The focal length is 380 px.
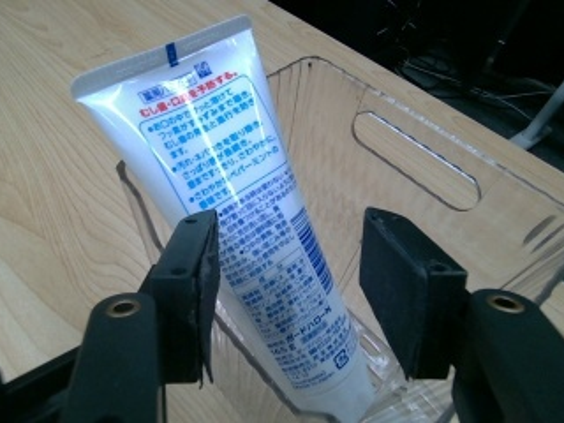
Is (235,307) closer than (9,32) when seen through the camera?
Yes

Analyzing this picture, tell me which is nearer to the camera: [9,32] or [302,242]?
[302,242]

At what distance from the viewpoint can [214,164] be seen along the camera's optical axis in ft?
0.381

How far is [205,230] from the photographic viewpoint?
86 millimetres

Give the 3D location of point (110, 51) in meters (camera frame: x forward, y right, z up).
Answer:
(0.346, -0.160, 0.149)

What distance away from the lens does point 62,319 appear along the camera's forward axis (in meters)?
0.185

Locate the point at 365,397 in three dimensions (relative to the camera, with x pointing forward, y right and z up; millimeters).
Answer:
(154, 33, -74)

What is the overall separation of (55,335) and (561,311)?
278mm

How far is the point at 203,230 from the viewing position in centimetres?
8.6

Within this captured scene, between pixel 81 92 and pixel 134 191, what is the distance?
0.104 feet

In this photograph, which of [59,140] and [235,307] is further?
[59,140]

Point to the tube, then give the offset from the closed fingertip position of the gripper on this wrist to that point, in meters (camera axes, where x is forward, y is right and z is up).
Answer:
(240, 191), offset (0.007, -0.015, 0.015)

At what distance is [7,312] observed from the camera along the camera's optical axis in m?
0.183

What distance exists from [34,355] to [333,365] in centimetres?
14.0

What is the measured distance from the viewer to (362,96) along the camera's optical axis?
0.478ft

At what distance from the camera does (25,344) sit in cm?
17.5

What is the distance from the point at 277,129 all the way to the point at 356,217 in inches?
2.60

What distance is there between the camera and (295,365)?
0.445 ft

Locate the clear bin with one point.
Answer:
[450,168]
